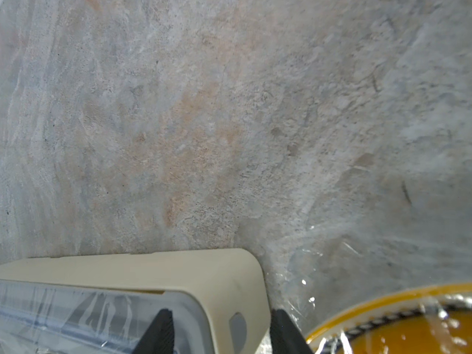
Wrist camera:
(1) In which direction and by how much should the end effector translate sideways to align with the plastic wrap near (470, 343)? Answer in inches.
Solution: It's 3.3in right.
